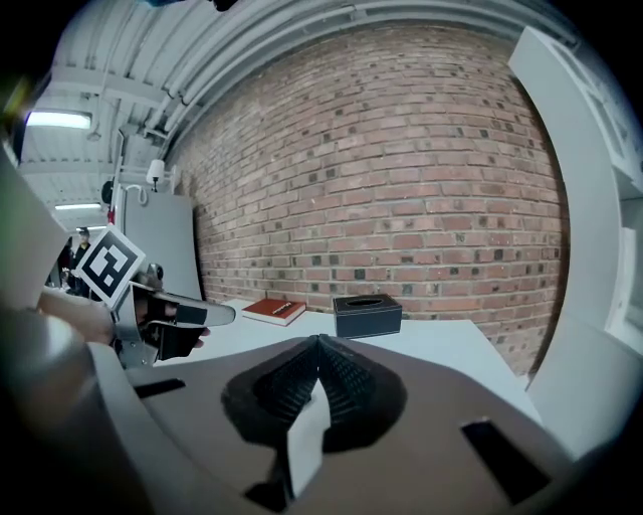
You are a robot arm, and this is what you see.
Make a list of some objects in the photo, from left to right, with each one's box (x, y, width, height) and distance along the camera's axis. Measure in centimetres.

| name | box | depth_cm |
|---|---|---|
| red notebook | [242, 299, 63, 27] | 58.2 |
| black tissue box | [334, 294, 68, 44] | 41.2 |

